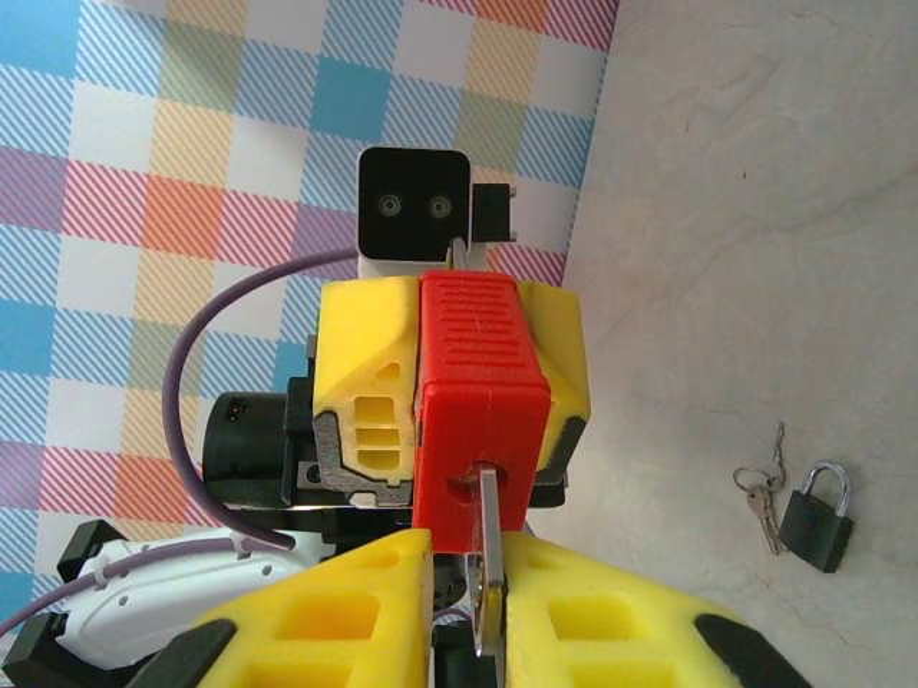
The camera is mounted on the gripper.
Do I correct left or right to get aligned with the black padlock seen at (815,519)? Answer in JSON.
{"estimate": "right"}

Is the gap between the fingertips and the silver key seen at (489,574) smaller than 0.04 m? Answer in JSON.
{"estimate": true}

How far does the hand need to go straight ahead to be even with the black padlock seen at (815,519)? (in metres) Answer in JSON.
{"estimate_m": 0.144}

